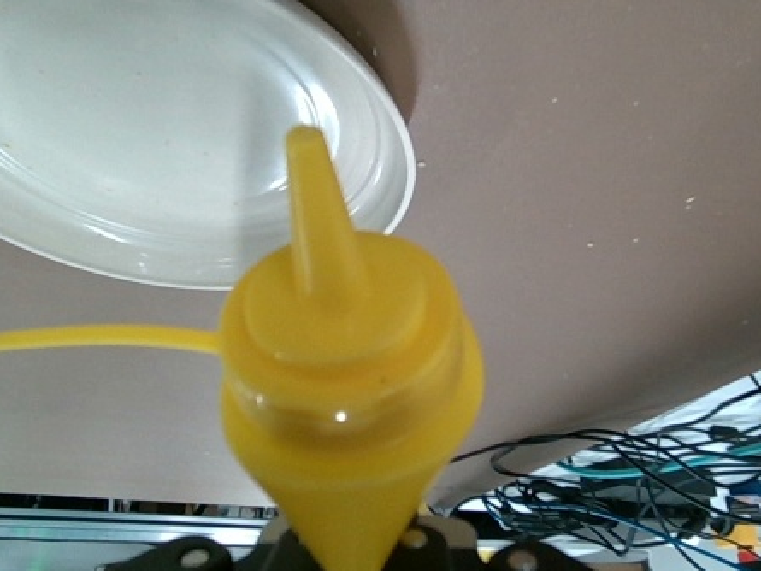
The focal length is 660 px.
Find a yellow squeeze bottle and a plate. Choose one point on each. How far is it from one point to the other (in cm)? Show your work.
Yellow squeeze bottle: pixel (351, 392), depth ≈ 8.6 cm
Plate: pixel (93, 91), depth ≈ 24.7 cm
Offset in the image plane ≈ 13.9 cm
Depth offset = 24.7 − 8.6 = 16.1 cm
Straight-line distance = √(offset in the image plane² + depth offset²) = √(13.9² + 16.1²) = 21.3 cm
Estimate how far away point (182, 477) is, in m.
0.855
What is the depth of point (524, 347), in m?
0.488
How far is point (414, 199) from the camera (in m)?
0.325
